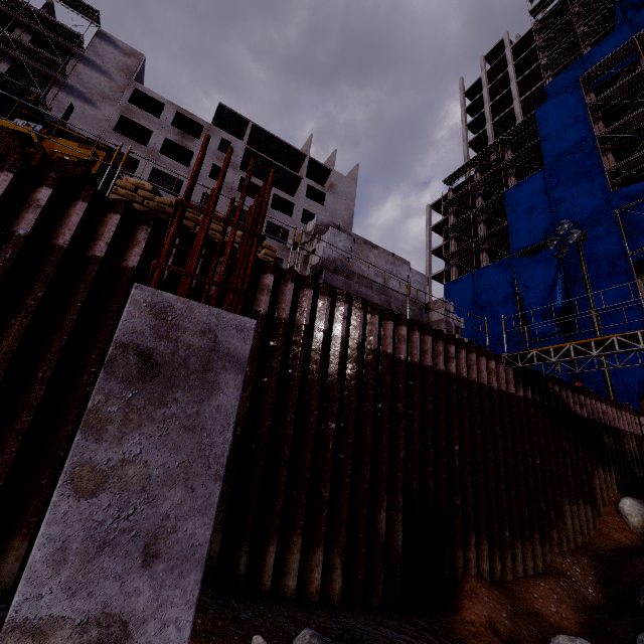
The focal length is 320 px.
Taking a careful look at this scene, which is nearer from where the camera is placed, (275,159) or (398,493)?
(398,493)

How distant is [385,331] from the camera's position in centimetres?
852

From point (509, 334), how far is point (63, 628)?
109 ft

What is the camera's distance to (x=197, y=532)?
1.36m

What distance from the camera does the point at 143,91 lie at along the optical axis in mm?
32750

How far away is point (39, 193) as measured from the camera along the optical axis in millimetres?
5219

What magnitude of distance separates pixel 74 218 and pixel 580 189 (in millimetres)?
35561

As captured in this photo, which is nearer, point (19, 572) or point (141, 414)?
point (141, 414)

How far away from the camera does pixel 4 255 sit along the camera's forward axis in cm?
478

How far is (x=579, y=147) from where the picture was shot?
2864 cm

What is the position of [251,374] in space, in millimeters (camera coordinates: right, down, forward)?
(-1374, 1023, 6234)

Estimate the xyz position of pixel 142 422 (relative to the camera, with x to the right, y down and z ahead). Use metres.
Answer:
(-0.76, 0.42, 1.37)

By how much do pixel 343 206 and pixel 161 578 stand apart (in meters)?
45.7

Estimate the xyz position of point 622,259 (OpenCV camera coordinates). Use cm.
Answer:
(2186, -458, 2344)

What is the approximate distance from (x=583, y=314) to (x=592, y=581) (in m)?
21.5

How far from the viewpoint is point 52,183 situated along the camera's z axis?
210 inches

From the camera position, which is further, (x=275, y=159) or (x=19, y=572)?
(x=275, y=159)

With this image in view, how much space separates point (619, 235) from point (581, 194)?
5.46m

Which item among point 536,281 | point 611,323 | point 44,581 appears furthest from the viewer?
point 536,281

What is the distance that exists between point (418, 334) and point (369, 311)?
168 centimetres

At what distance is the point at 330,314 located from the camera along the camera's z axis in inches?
304

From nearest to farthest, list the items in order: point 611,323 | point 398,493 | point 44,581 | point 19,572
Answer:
point 44,581 < point 19,572 < point 398,493 < point 611,323

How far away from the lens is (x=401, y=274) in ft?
34.2
